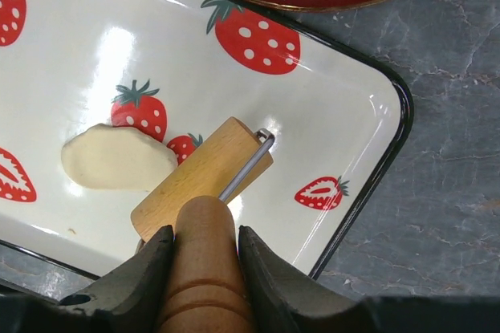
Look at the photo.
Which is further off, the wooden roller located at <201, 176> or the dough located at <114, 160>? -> dough
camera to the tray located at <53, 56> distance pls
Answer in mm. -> 271
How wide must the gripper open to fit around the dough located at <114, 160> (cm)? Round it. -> 5
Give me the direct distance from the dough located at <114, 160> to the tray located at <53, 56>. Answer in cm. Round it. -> 9
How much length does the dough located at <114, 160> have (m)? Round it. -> 0.10
